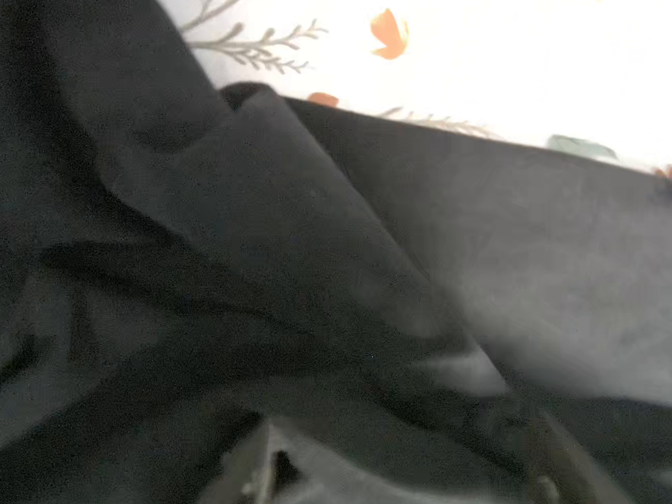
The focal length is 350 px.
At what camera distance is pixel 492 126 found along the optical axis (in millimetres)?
119

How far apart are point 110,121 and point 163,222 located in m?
0.027

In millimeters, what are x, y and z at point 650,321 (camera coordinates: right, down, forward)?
(128, 27, 123)

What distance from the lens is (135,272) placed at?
11.6 cm

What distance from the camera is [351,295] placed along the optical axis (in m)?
0.108

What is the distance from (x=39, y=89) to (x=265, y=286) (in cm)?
7.6

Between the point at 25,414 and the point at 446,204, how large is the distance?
13.7 centimetres

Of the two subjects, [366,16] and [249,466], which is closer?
[249,466]

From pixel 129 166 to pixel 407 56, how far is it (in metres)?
0.089

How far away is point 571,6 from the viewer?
111 millimetres

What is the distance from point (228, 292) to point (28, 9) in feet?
0.278

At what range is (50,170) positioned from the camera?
4.26 inches

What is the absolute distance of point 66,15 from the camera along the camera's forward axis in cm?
9.9

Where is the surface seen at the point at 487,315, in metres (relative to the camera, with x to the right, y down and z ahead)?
(0.058, 0.022, 0.124)

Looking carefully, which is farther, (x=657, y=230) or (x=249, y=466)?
(x=657, y=230)

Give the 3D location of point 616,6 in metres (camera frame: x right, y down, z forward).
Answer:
(0.106, -0.087, 0.111)

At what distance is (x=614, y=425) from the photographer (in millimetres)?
129

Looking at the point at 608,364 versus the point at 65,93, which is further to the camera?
the point at 608,364

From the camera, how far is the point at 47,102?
0.346 feet

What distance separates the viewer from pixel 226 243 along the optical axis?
104mm

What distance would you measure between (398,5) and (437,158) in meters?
0.050
